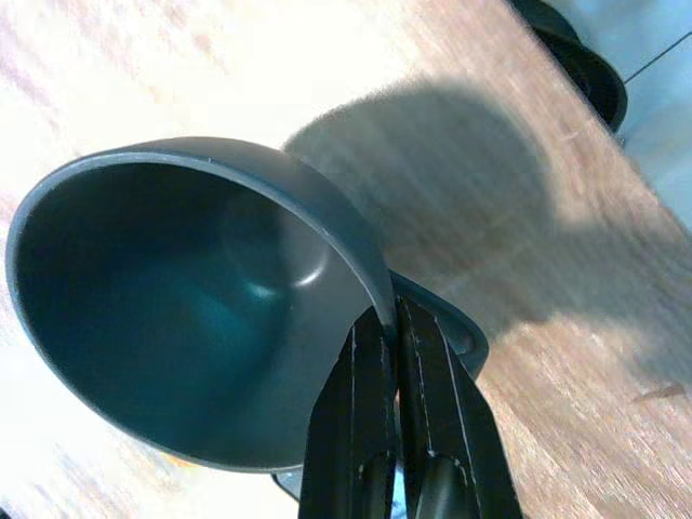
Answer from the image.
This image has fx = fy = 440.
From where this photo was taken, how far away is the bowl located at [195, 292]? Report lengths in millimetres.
154
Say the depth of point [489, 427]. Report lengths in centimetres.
6.9
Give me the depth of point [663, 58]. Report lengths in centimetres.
62.3
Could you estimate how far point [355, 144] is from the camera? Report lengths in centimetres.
16.0
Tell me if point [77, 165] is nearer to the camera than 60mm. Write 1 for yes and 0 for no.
0
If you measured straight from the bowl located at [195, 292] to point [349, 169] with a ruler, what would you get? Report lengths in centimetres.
7.1
